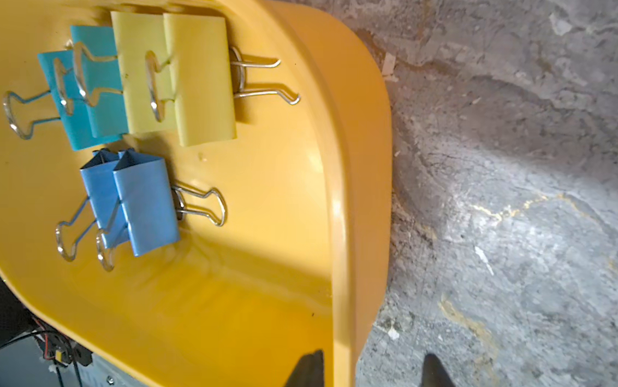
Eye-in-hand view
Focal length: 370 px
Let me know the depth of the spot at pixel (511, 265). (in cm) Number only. 13.8
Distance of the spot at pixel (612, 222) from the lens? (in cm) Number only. 11.1
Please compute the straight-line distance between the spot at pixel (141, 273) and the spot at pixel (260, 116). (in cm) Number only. 13.1
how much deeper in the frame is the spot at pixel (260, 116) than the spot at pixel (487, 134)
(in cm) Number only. 5.4
